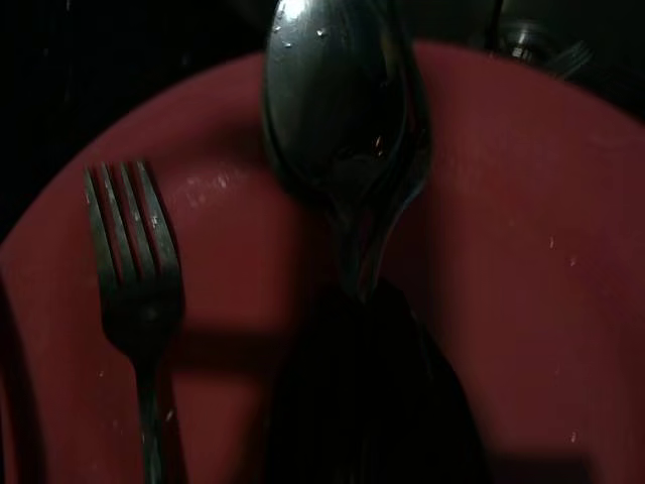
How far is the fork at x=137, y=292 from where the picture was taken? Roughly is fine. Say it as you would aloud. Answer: eleven centimetres
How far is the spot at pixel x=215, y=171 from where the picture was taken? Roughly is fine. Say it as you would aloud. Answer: twelve centimetres
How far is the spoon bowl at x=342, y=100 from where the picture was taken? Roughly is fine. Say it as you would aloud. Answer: ten centimetres
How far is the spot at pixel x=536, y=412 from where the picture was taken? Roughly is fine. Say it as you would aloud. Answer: ten centimetres
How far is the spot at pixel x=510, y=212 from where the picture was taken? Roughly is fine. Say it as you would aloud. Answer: eleven centimetres
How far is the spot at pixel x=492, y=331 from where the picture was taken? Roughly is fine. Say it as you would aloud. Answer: ten centimetres
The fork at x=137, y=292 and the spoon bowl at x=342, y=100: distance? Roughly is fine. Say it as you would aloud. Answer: seven centimetres
